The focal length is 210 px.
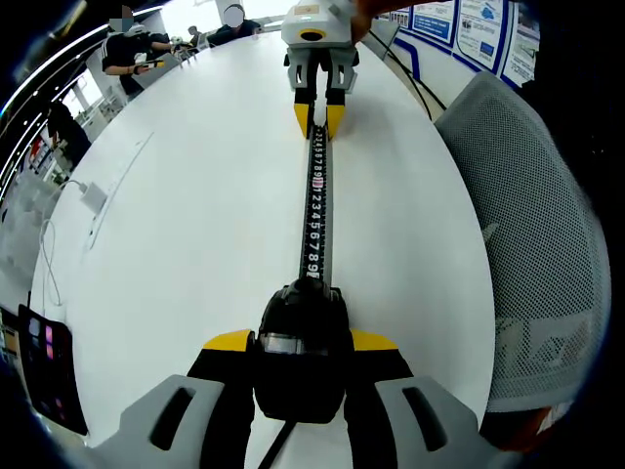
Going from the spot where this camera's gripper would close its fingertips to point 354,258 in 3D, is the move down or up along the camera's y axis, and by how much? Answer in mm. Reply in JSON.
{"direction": "up", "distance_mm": 39}

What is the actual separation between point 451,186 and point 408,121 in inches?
5.65

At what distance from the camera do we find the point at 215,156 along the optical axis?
262 mm

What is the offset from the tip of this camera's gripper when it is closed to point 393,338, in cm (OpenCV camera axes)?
(7.1, 2.8, 3.6)

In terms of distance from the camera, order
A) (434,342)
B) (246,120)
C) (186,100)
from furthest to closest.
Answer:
(186,100) → (246,120) → (434,342)

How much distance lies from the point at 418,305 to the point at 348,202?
125mm

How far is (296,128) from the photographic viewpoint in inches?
10.85

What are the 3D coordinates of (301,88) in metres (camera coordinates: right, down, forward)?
(-0.007, -0.192, 0.217)

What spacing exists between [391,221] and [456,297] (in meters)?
0.106

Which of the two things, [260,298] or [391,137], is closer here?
[260,298]

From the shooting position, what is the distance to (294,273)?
18.2cm

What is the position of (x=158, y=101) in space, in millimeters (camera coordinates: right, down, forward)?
(-532, -490, 475)

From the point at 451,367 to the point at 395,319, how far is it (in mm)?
84

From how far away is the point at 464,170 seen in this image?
236 millimetres

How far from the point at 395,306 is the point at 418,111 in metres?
0.350

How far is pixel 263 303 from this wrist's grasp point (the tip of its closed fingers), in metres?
0.069

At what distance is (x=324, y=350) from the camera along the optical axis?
0.257 feet

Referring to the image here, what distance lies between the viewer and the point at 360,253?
0.612 feet

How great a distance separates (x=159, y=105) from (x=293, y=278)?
722mm

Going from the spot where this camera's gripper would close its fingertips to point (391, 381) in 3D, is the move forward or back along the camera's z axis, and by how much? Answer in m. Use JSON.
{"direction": "back", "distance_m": 0.057}

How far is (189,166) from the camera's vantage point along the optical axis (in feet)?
0.853

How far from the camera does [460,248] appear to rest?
7.11 inches

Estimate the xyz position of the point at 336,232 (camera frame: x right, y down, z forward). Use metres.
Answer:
(0.028, -0.005, 0.198)

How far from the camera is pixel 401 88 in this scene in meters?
0.341

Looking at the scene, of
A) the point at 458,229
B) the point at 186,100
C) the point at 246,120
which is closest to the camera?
the point at 458,229

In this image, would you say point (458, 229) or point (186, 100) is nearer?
point (458, 229)

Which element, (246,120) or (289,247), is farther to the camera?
(246,120)
